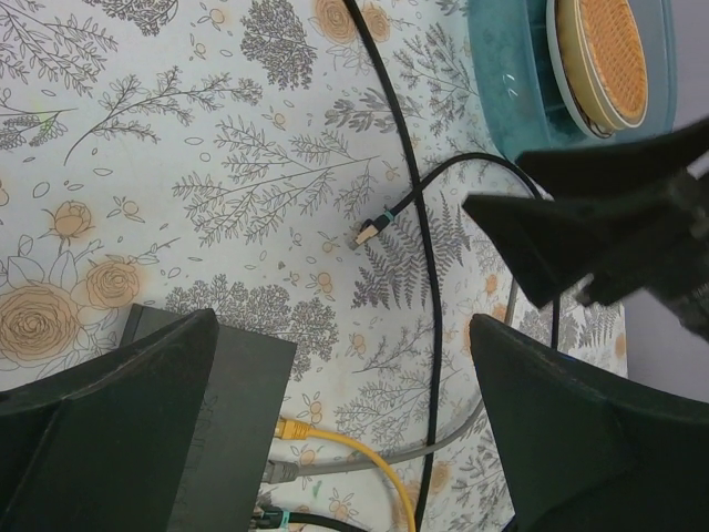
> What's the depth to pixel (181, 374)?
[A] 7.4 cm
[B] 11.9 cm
B
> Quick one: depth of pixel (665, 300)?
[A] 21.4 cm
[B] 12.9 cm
A
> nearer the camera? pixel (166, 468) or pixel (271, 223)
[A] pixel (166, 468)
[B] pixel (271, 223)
A
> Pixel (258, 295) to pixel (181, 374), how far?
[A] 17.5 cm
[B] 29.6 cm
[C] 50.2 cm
A
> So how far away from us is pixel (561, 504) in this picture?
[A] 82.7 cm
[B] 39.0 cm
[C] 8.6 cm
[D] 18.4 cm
C
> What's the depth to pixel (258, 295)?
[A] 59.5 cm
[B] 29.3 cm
B
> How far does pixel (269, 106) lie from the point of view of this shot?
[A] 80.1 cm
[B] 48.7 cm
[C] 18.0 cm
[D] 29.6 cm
D
